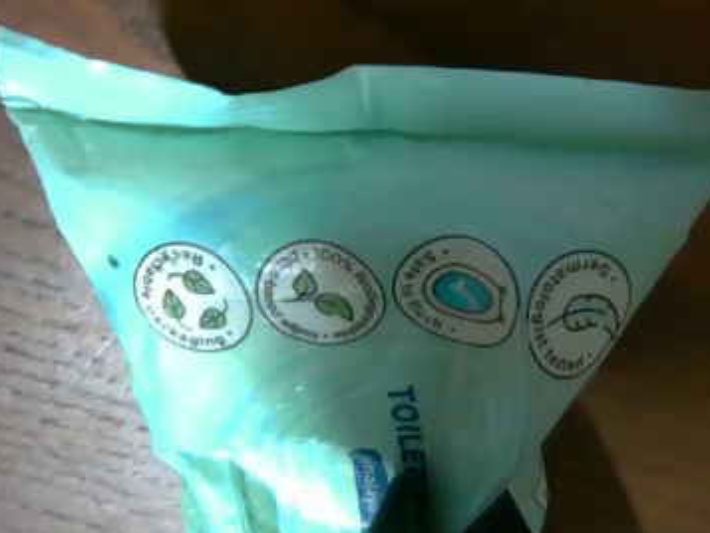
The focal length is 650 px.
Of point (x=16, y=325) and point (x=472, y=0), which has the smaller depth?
point (x=472, y=0)

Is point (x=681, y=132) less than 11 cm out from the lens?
Yes.

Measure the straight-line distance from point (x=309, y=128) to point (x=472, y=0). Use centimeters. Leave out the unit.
3.2

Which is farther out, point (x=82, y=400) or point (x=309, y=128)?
point (x=82, y=400)

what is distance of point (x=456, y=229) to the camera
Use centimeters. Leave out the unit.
8.3

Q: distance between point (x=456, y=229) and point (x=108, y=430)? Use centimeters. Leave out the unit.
7.8

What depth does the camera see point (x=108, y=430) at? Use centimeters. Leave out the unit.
12.2

